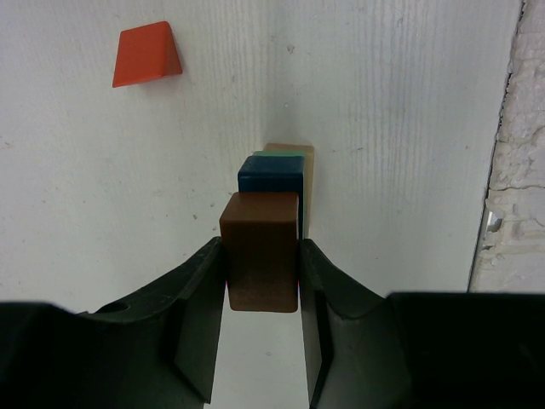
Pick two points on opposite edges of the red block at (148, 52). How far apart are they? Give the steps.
Actual span ≈ 3.2 cm
Edge pixels: (116, 60), (176, 46)
Apparent span = √((176 - 116)² + (60 - 46)²) = 62 px
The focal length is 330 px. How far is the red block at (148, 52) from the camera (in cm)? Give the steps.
Distance = focal length · actual span / apparent span = 330 · 3.2 / 62 = 17.0 cm
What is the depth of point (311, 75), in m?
0.183
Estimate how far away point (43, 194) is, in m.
0.232
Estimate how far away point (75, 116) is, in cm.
20.6
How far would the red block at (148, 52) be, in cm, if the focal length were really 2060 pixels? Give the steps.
Distance = focal length · actual span / apparent span = 2060 · 3.2 / 62 = 106.3 cm
